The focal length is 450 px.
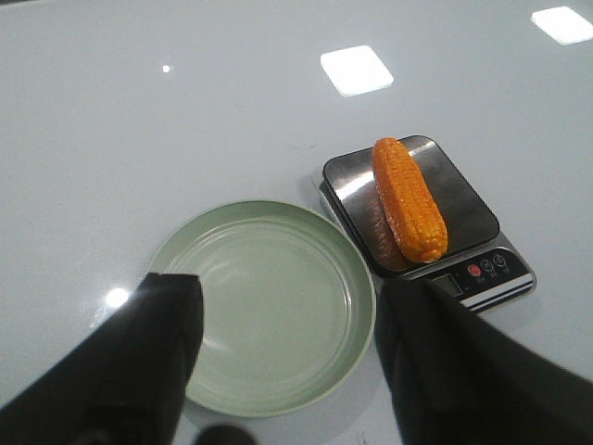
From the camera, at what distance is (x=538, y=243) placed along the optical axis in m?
0.473

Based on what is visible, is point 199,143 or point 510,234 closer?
point 510,234

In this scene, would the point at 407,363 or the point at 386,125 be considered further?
the point at 386,125

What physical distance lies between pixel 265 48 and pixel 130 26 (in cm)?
19.5

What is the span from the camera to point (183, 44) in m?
0.635

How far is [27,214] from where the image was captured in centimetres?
44.8

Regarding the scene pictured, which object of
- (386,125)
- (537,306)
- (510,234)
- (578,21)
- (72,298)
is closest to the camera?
(72,298)

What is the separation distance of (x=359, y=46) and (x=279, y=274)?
395 mm

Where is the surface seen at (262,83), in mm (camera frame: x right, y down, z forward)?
(-46, -155, 597)

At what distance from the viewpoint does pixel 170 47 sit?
2.059 ft

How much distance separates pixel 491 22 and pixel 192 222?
1.936 feet

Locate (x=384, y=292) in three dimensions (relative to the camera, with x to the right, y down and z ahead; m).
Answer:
(0.020, 0.021, 0.105)

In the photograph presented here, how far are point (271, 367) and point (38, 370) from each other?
0.184 metres

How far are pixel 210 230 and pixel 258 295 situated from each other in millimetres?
78

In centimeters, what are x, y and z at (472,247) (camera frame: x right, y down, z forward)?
(16.3, 4.2, 42.5)

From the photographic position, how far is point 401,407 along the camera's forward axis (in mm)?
92

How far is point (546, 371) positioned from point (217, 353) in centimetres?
33.2

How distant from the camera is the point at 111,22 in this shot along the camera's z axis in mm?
650

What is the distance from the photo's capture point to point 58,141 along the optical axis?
510 mm

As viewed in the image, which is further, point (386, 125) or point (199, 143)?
point (386, 125)

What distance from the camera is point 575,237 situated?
18.97 inches

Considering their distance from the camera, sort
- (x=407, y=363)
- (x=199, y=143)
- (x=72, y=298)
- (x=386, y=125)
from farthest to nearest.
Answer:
(x=386, y=125) > (x=199, y=143) > (x=72, y=298) > (x=407, y=363)

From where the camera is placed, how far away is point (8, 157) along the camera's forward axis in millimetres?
491
